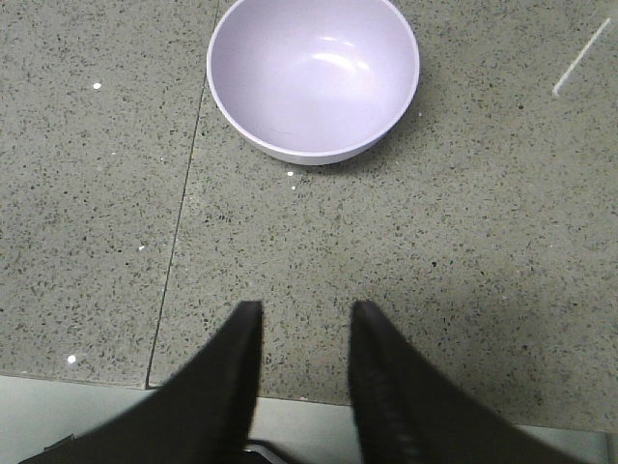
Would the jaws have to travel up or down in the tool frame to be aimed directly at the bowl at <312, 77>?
up
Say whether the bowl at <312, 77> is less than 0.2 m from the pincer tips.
no
